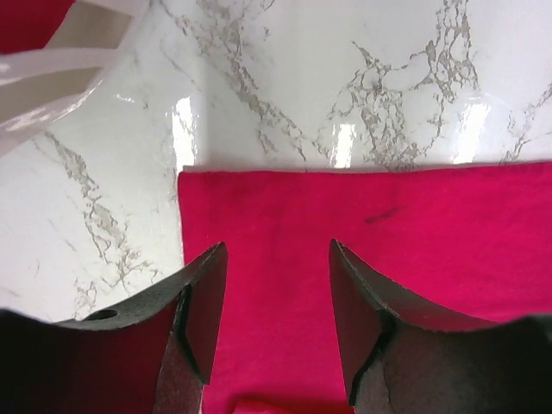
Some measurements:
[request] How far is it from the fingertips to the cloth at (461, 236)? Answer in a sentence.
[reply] Right now, the cloth at (461, 236) is 12.5 centimetres from the gripper tips.
